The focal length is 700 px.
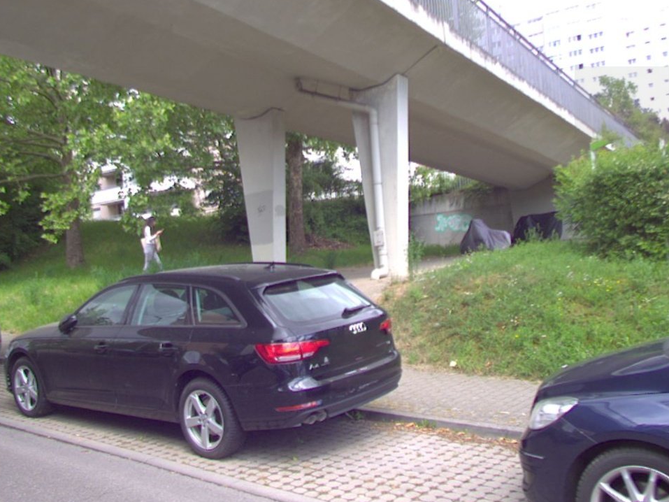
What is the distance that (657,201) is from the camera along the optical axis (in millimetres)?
9321

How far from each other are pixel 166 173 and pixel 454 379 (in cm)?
1420

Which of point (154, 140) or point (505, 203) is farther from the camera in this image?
point (505, 203)

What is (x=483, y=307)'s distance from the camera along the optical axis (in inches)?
359

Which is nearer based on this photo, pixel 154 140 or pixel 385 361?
pixel 385 361

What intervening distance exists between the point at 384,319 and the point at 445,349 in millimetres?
2992

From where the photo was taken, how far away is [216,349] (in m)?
5.21

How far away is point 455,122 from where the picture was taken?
1722 cm

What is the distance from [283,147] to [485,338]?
799 centimetres

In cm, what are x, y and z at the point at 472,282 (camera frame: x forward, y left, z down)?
(997, -195, 44)

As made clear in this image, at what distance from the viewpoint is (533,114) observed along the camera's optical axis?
62.4ft

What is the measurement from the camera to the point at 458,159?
23498 mm

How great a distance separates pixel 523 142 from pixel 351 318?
54.3 ft

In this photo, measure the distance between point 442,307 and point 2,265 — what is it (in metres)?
23.9

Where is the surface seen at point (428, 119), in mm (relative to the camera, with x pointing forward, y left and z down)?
(17223, -2284, -3107)

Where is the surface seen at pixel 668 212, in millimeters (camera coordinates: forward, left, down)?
(9223, -4312, -470)

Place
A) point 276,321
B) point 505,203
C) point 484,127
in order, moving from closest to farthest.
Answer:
point 276,321, point 484,127, point 505,203

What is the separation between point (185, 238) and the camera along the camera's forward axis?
3228cm

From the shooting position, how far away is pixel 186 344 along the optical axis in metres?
5.42

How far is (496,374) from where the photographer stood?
309 inches

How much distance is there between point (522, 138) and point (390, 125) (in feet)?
26.9

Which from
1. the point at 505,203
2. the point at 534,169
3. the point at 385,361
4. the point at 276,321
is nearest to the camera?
the point at 276,321
